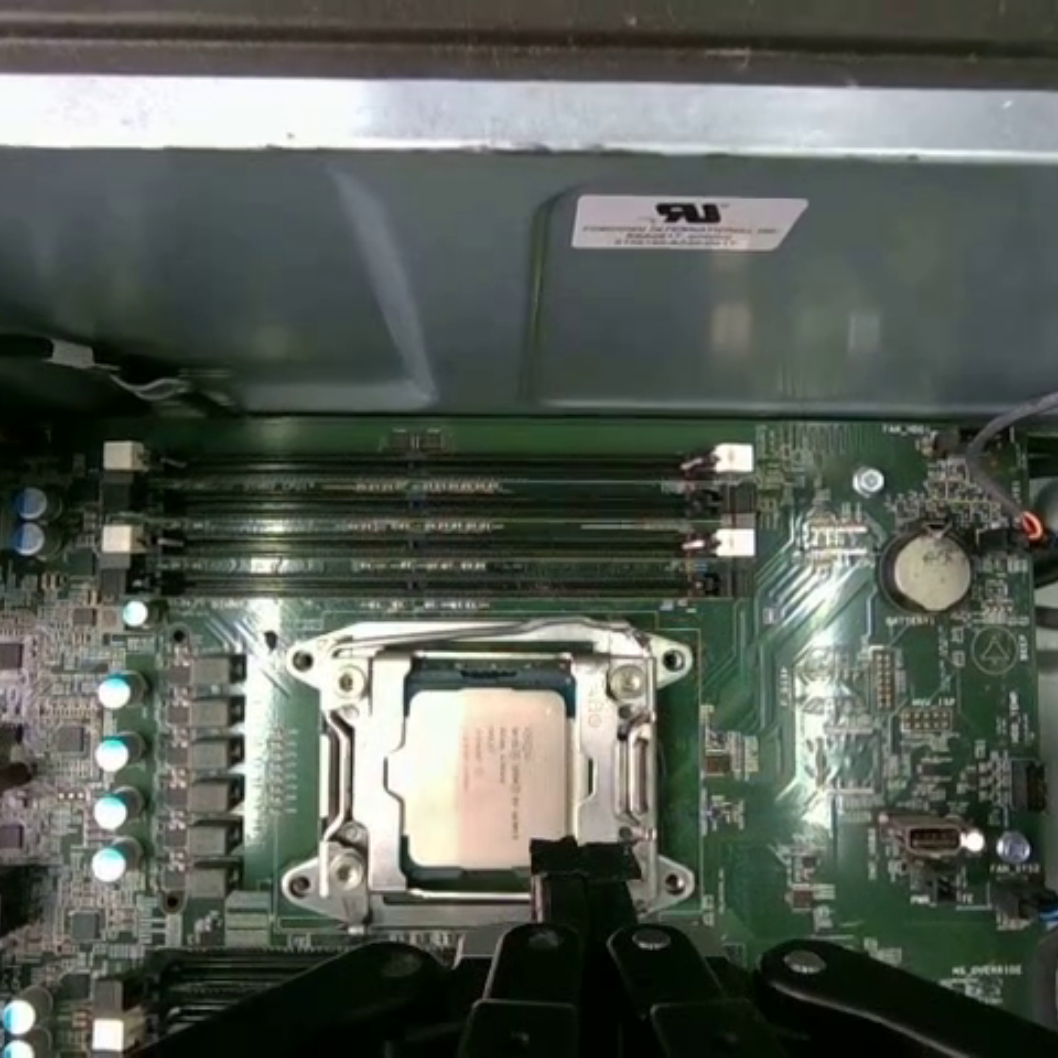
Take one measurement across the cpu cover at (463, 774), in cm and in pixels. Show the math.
Physical size ≈ 8.3 cm
Edge pixels: (321, 776), (656, 772)
Apparent size = sqrt((656 - 321)^2 + (776 - 772)^2) = 335 px
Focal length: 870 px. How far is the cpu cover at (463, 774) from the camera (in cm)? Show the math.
Distance = focal length * physical size / apparent size = 870 * 8.3 / 335 = 21.6 cm
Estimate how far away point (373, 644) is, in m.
0.218
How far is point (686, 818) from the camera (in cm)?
22.1
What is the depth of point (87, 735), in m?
0.219
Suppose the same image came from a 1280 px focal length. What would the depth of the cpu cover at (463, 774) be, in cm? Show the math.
Distance = focal length * physical size / apparent size = 1280 * 8.3 / 335 = 31.7 cm
